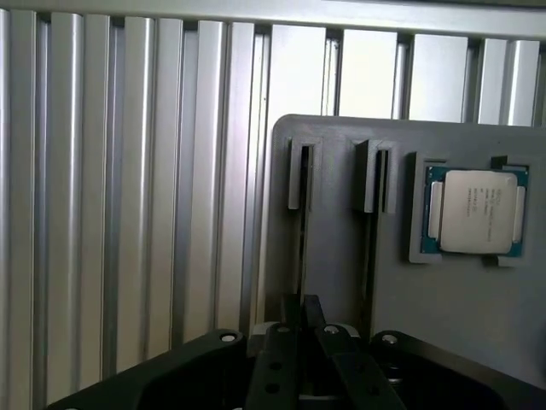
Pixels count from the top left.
<question>Work out how far the flat grey plastic holder at column 337, row 243 is from the camera's viewpoint. Answer in cm. Round it.</question>
<answer>18 centimeters</answer>
<question>What depth would a depth sensor at the camera report for the ram at column 303, row 231 in cm? Round it.</question>
<answer>18 centimeters</answer>
<question>How far from the camera would you say the spot at pixel column 534, row 215 is in cm? Round it.</question>
<answer>17 centimeters</answer>
<question>distance from camera to the spot at pixel column 162, row 128 in cm? Round it.</question>
<answer>19 centimeters</answer>
